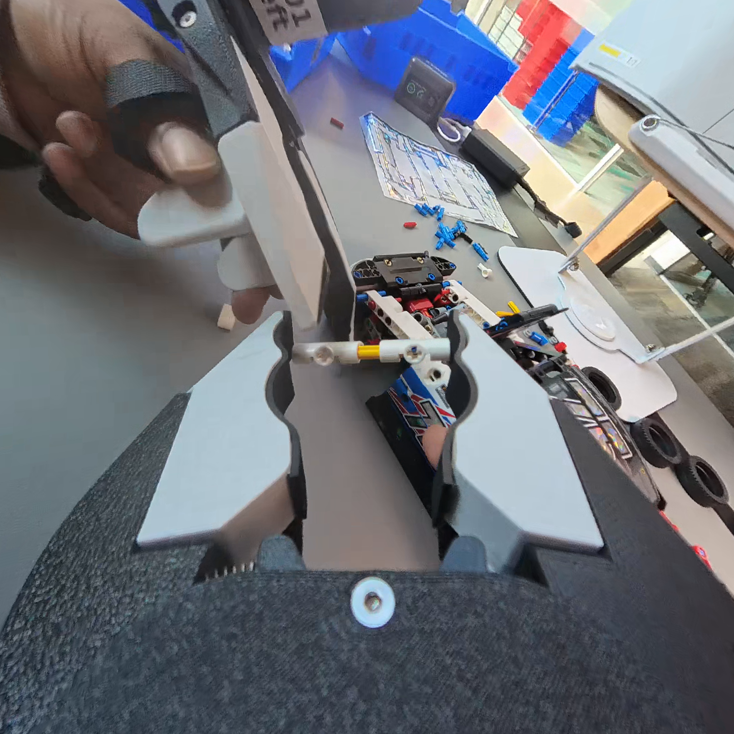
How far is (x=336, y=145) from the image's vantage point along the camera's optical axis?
37.9 cm

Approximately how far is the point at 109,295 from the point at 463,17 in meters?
0.850

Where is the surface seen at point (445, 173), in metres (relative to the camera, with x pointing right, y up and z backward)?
(0.104, 0.262, -0.473)

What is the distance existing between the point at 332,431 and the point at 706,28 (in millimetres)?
414

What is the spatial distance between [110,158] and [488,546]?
0.632ft

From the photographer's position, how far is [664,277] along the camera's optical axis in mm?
3200

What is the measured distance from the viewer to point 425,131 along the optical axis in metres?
0.525

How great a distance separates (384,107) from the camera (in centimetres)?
50.0

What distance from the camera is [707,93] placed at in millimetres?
263

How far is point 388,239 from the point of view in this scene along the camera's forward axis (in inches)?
12.97

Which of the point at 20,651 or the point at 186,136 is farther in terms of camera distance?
the point at 186,136

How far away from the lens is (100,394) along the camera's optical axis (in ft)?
0.543

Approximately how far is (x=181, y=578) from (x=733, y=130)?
419 millimetres

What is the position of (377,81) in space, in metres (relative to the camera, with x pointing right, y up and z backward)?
(0.016, 0.445, -0.542)

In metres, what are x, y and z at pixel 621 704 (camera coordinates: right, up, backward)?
(0.029, -0.038, -0.043)

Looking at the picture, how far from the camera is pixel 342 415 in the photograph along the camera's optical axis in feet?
0.698

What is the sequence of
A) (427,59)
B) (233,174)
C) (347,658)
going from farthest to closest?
(427,59), (233,174), (347,658)

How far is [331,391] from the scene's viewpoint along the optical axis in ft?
0.717

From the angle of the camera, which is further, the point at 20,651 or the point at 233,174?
the point at 233,174

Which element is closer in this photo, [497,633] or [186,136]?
[497,633]

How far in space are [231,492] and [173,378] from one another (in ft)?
0.441

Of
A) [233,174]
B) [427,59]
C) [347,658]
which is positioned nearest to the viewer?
[347,658]

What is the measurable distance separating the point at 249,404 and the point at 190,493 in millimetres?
24
